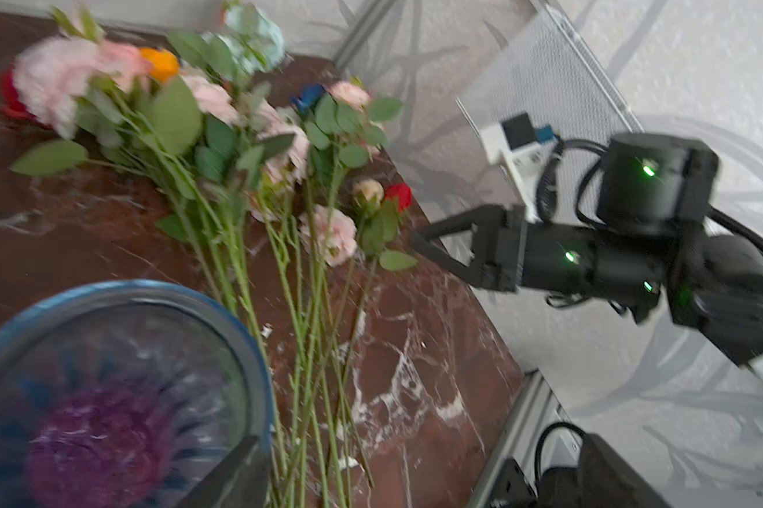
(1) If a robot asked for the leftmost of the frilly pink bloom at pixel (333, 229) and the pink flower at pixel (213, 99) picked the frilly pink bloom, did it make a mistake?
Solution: yes
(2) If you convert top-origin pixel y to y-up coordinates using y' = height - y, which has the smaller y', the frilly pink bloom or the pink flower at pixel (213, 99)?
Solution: the frilly pink bloom
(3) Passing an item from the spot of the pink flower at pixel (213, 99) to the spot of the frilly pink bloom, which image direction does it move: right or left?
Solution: right
